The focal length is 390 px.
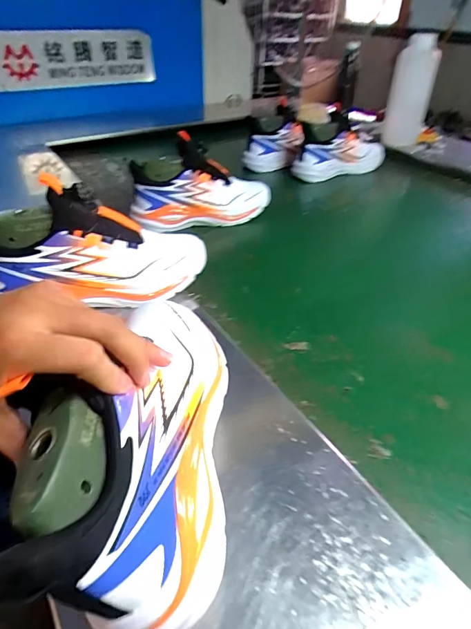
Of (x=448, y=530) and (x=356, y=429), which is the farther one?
(x=356, y=429)

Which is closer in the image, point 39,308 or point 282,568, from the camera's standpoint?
point 39,308

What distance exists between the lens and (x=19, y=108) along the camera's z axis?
1091 millimetres

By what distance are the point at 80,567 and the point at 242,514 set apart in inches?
5.72

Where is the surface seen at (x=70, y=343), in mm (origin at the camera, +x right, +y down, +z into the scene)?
(-87, 16, 208)

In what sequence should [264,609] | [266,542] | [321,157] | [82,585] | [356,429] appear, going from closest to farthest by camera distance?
1. [82,585]
2. [264,609]
3. [266,542]
4. [356,429]
5. [321,157]

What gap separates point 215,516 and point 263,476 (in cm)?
8.3

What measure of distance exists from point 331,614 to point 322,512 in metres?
0.06

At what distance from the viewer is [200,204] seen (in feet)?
2.37

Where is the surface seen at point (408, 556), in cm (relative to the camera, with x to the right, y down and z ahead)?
(12.3, 17.2, 28.0)

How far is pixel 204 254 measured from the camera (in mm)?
521

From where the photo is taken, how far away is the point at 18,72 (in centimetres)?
125.6

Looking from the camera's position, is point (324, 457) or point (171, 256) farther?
point (171, 256)

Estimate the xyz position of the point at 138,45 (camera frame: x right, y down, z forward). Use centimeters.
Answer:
(-30.2, -83.6, 122.3)

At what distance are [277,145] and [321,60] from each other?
1.73 meters

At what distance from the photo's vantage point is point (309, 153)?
85.7 centimetres

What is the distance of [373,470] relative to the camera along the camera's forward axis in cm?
36.1

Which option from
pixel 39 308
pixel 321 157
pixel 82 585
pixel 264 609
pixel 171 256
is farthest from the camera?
pixel 321 157

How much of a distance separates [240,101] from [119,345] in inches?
51.72

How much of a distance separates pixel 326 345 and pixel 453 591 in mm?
269

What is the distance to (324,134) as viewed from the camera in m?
0.87

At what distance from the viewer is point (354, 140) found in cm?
87.6

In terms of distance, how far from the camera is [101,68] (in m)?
1.41
